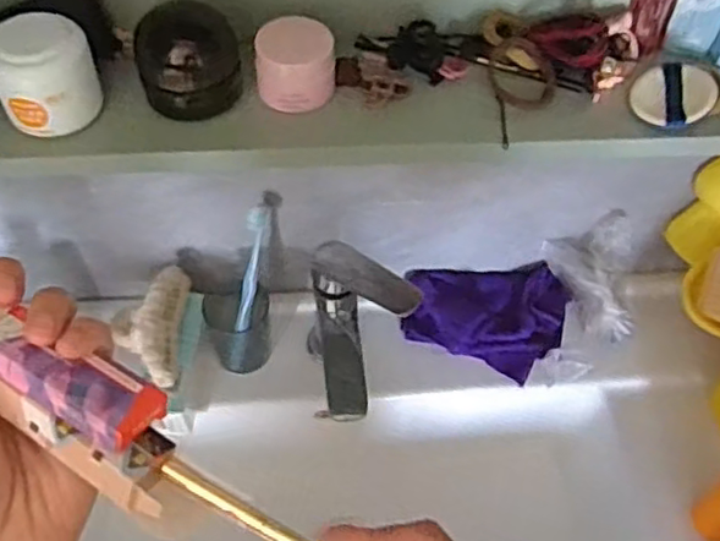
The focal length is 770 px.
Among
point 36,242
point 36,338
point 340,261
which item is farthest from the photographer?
point 36,242

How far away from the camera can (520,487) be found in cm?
81.3

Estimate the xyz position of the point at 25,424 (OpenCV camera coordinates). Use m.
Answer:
(-0.134, 0.061, 0.312)

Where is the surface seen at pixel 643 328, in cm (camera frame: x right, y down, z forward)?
(30.9, 6.3, 84.0)

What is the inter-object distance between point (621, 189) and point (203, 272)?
16.28 inches

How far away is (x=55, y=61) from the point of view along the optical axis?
45.3 cm

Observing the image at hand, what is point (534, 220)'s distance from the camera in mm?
767

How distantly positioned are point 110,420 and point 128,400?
13 millimetres

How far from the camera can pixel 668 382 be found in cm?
82.2

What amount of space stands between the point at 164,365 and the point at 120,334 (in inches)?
2.05

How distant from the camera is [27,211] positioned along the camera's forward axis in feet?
2.269

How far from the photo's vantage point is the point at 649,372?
0.835m

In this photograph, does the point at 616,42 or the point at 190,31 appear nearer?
the point at 190,31

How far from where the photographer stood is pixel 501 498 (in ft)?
2.695

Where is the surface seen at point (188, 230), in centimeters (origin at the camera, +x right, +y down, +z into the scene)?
(-16.3, -3.8, 74.2)

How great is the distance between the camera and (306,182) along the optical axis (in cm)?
69.0

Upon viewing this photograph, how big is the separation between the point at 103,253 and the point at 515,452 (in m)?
0.468

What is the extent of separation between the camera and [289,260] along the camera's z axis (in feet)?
2.540

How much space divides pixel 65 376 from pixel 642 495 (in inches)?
22.72

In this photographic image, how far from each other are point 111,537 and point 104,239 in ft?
0.942

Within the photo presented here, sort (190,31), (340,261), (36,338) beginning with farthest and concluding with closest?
(340,261), (190,31), (36,338)

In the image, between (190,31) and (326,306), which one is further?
(326,306)
